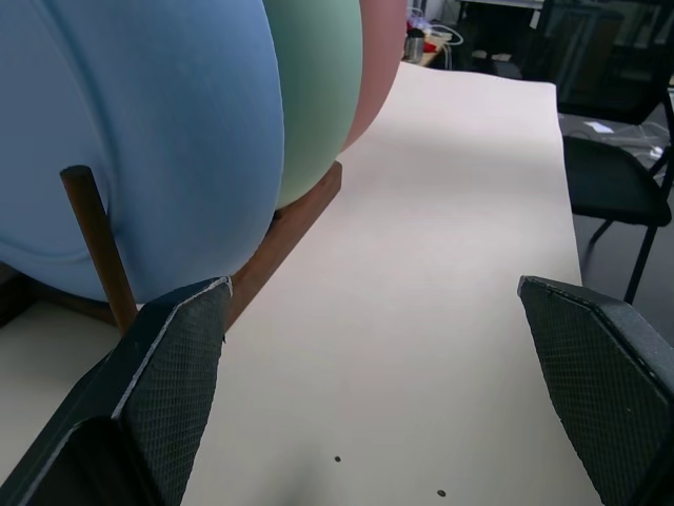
Of the pair the spot at pixel (x=260, y=352) and the spot at pixel (x=471, y=226), the one farther out is the spot at pixel (x=471, y=226).
The spot at pixel (x=388, y=191) appears at a camera distance of 31.3 cm.
The camera depth at the spot at pixel (x=551, y=347) is 8.7 cm.
From the lens, the spot at pixel (x=312, y=489) is about 14.1 cm away.
The distance between the lens and the spot at pixel (x=63, y=261) is 14.7 cm.
The vector from the spot at pixel (x=323, y=432) to the spot at pixel (x=63, y=261) has a length of 11.4 cm.
Measured from the camera, the spot at pixel (x=323, y=432) is 15.8 cm away.
